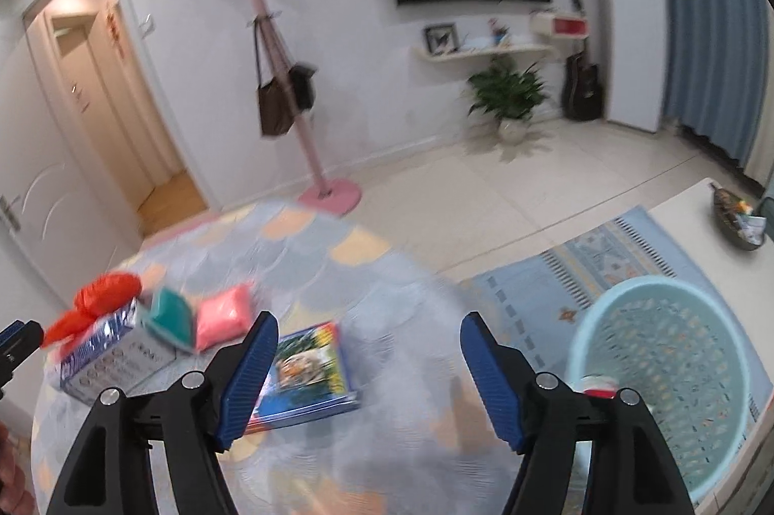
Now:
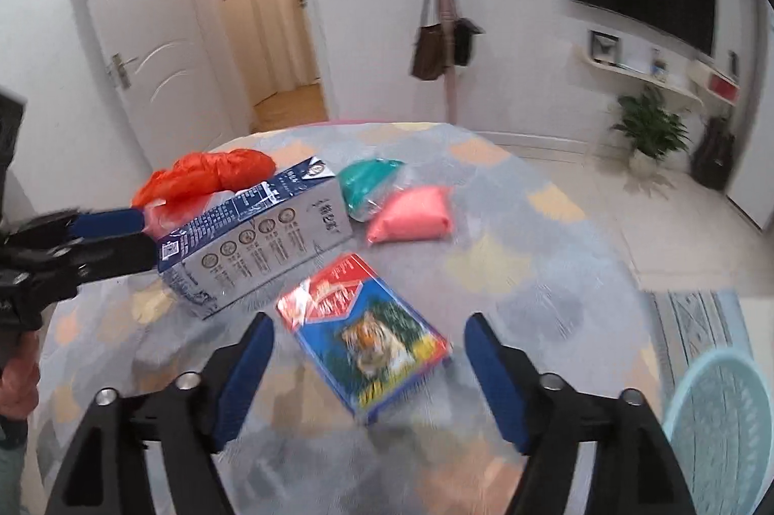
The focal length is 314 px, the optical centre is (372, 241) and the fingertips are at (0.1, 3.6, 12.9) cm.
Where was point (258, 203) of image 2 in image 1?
[104, 340]
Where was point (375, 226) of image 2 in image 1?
[198, 339]
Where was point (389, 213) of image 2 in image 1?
[202, 326]
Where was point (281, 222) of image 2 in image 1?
[116, 356]
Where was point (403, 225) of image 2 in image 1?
[214, 333]
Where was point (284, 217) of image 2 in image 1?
[117, 353]
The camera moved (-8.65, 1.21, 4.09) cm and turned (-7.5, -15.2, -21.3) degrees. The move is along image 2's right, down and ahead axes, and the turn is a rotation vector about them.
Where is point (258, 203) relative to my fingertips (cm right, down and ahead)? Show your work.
Match in image 1: (104, 340)
Lens distortion: too large to triangulate
Depth ≈ 18.5 cm
Right of the camera ≈ -7.1 cm
Down from the camera ≈ -2.4 cm
From the fingertips = (right, down, depth) - fingertips = (-7.1, -2.4, 18.5) - (0.1, 3.6, 12.9) = (-7.2, -6.0, 5.6) cm
Between the fingers? no
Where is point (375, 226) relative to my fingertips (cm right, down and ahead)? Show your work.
Match in image 1: (198, 339)
Lens distortion: too large to triangulate
Depth ≈ 21.1 cm
Right of the camera = (x - centre x) * depth / focal length = (375 - 372) * 21.1 / 314 = 0.2 cm
Down from the camera = (y - centre y) * depth / focal length = (226 - 241) * 21.1 / 314 = -1.0 cm
From the fingertips = (right, down, depth) - fingertips = (0.2, -1.0, 21.1) - (0.1, 3.6, 12.9) = (0.1, -4.6, 8.2) cm
Between the fingers? no
